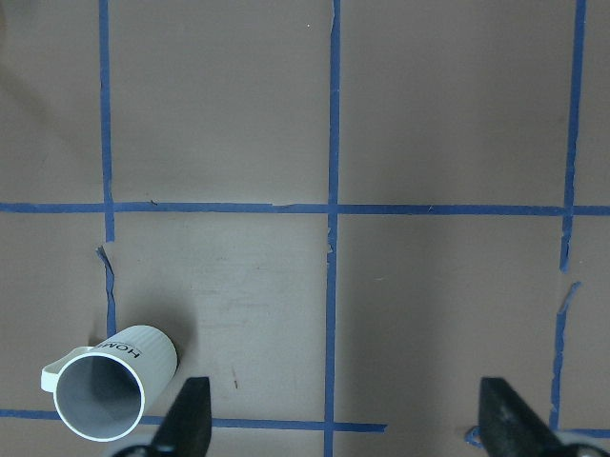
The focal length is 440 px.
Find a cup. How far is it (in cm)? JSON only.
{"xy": [105, 386], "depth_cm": 44.8}
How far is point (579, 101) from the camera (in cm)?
44.1
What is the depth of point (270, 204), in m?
0.466
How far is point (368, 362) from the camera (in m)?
0.476
